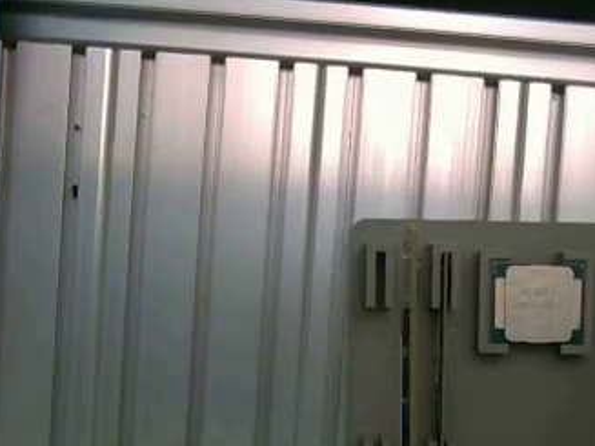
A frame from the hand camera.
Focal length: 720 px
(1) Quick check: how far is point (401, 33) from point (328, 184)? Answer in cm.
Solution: 9.8 cm
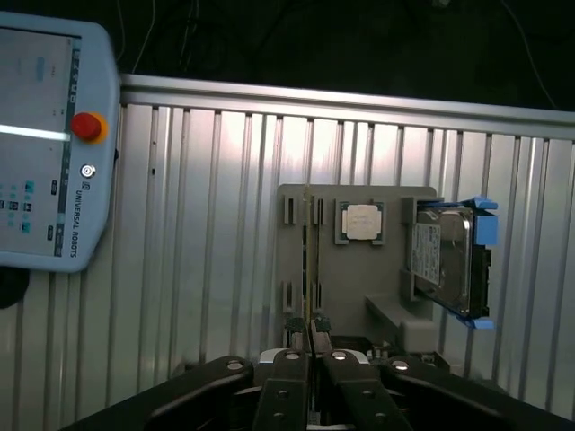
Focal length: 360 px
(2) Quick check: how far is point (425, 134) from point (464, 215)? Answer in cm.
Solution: 18.0 cm
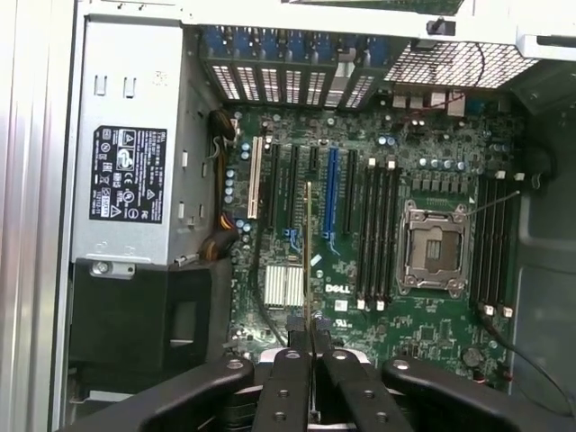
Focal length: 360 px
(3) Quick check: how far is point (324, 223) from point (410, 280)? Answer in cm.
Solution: 11.1 cm
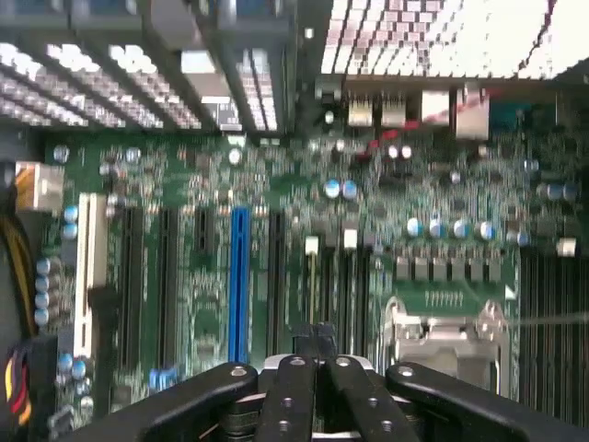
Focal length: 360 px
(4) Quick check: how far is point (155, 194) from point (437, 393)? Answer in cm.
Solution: 17.4 cm
